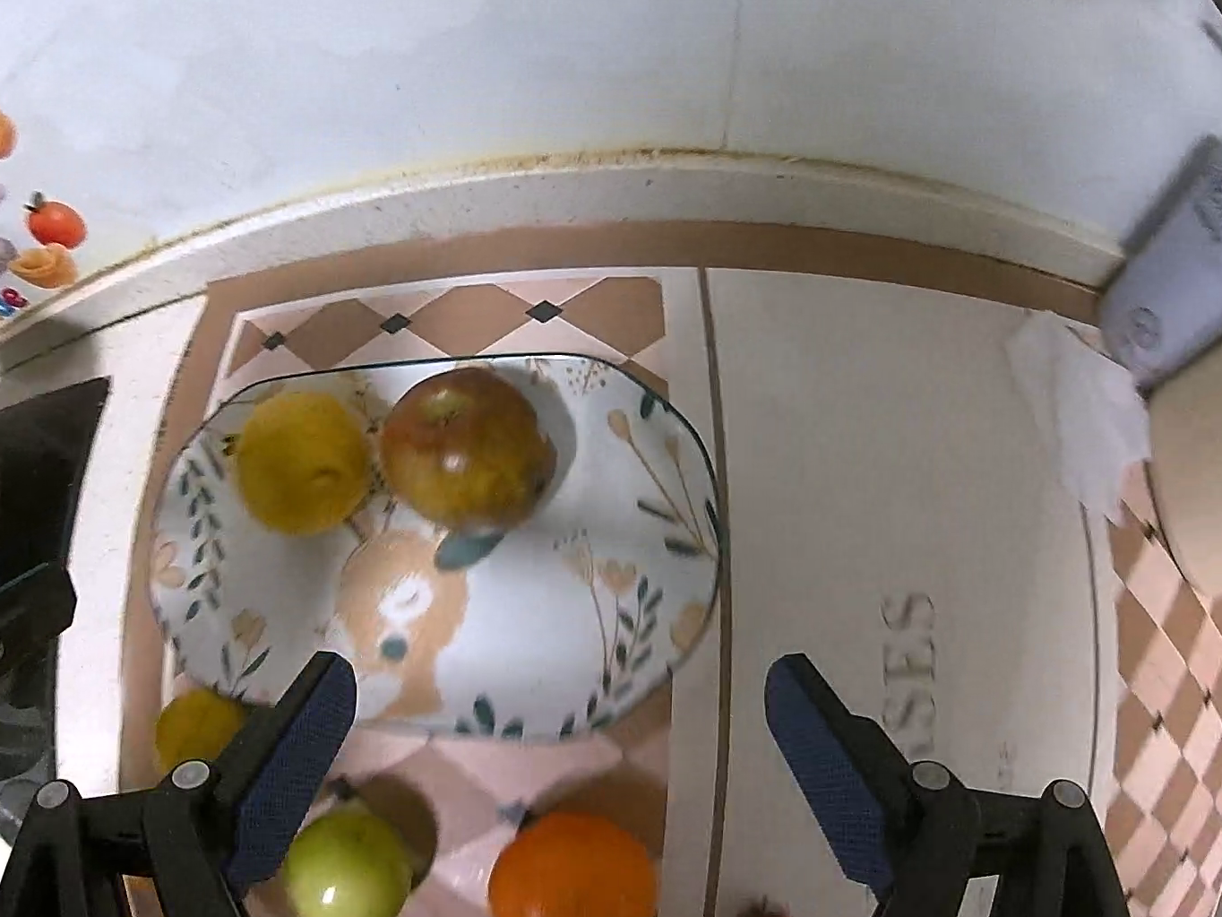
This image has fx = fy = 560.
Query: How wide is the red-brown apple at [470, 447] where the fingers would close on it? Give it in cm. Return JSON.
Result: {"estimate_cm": 6.5}
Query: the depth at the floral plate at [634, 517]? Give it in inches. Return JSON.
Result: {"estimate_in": 8.9}
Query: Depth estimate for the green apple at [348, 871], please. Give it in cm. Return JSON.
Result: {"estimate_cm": 16.5}
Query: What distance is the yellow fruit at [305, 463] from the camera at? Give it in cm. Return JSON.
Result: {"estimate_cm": 19.7}
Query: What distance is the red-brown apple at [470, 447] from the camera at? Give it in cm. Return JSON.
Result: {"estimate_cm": 18.6}
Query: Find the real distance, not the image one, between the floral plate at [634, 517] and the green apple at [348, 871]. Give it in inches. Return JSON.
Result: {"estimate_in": 7.2}
